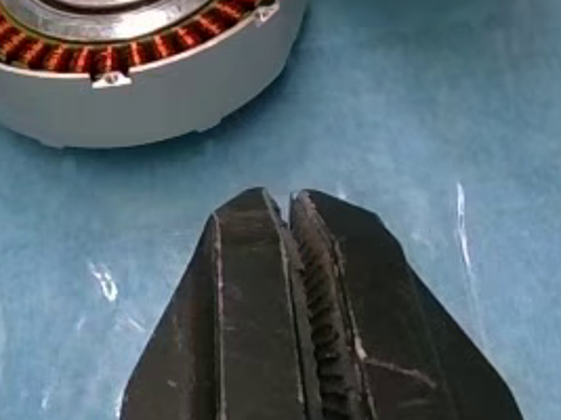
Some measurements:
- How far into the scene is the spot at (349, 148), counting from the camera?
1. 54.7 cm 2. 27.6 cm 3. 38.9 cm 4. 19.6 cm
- 4.
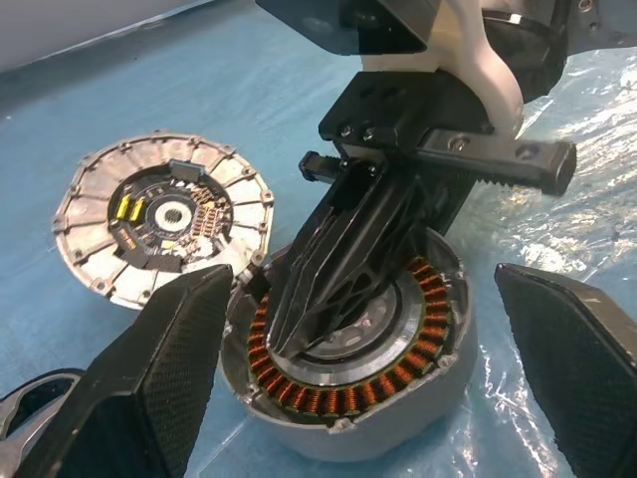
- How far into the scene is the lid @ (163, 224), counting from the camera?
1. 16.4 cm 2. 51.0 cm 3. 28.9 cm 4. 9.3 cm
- 1.
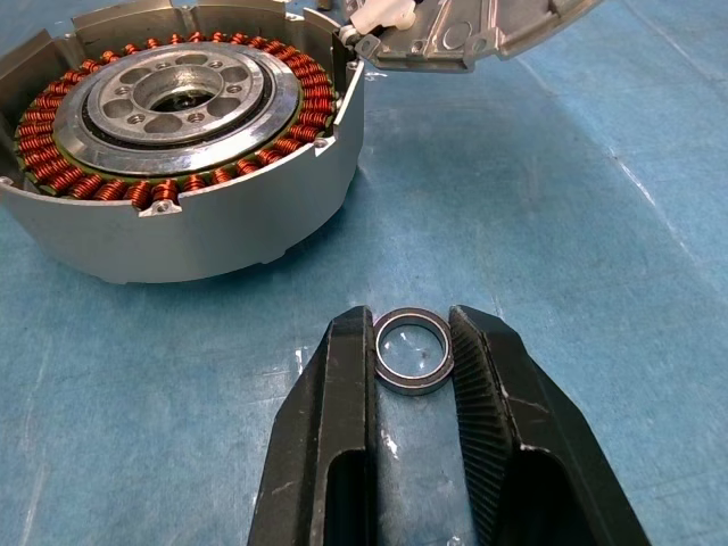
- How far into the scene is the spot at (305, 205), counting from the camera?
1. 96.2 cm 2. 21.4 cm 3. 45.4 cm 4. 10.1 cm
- 4.
